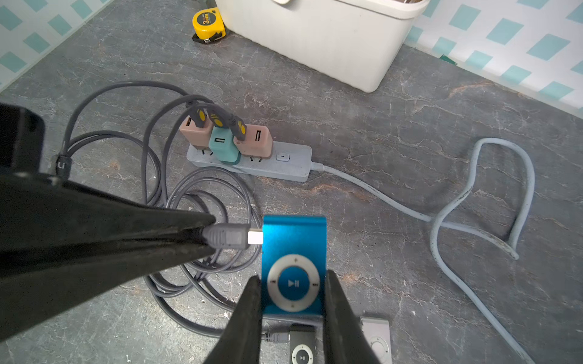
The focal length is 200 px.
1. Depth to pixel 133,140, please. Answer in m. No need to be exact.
I'd estimate 0.33 meters.
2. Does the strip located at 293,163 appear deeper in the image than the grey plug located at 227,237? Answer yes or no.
Yes.
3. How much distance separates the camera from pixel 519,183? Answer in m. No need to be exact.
Estimated at 0.28 meters.
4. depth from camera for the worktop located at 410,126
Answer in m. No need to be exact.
Estimated at 0.31 meters.
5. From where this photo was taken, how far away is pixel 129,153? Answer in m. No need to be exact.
Estimated at 0.33 meters.
